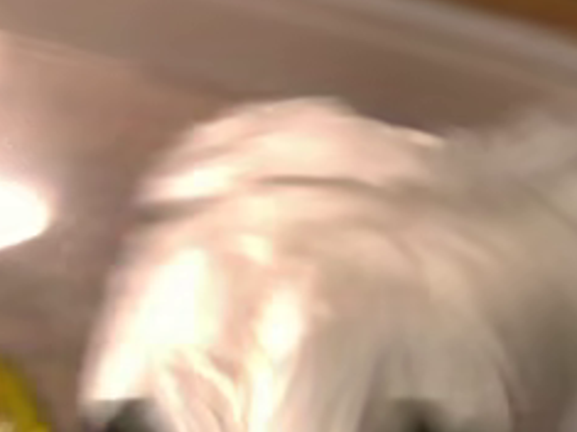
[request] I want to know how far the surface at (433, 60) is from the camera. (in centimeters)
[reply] 28.1 cm
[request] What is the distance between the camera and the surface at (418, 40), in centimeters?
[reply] 28.0 cm
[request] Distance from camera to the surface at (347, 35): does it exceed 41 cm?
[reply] no
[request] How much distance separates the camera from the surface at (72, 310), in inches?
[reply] 10.3 in
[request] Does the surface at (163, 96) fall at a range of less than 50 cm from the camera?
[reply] yes
